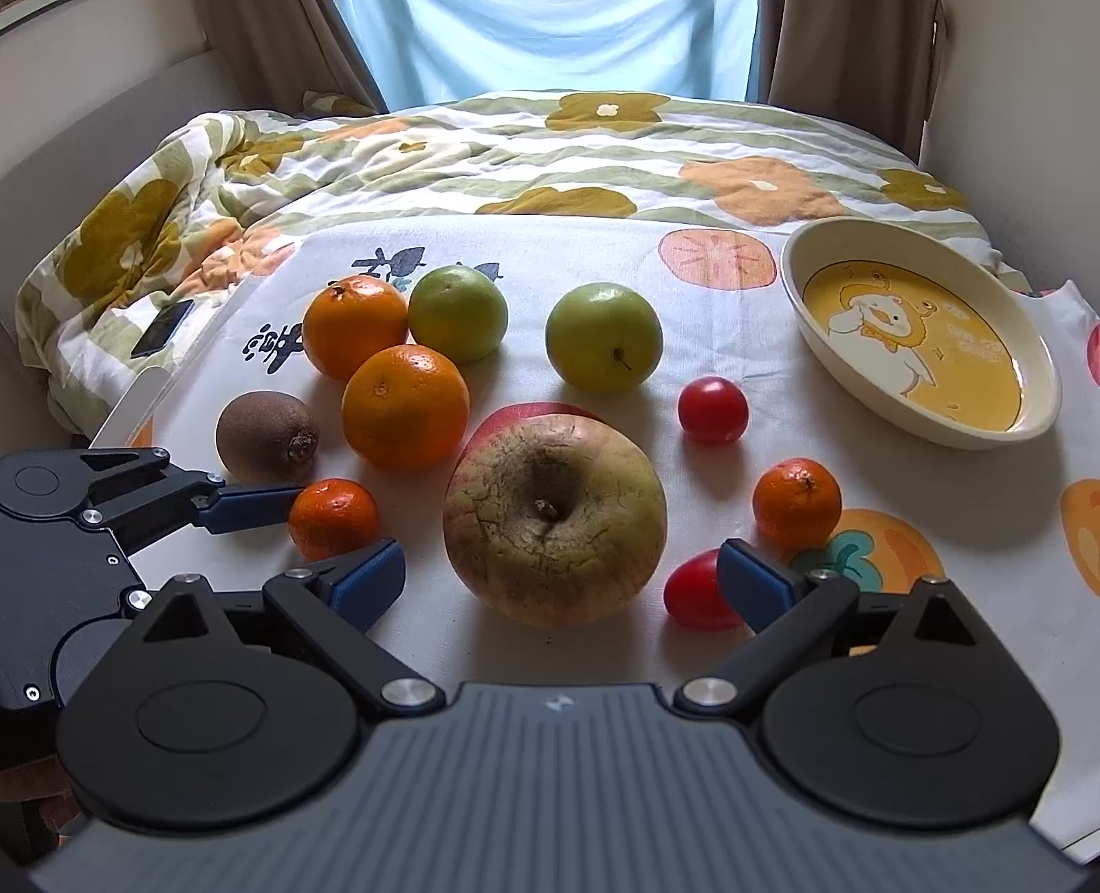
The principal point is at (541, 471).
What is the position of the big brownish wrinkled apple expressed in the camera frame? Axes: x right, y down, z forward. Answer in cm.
(0.0, 2.8, 15.1)

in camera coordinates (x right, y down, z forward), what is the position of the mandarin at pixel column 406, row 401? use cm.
(-6.0, -0.8, 19.9)

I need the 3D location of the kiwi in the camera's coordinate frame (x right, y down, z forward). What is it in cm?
(-13.1, 0.6, 20.5)

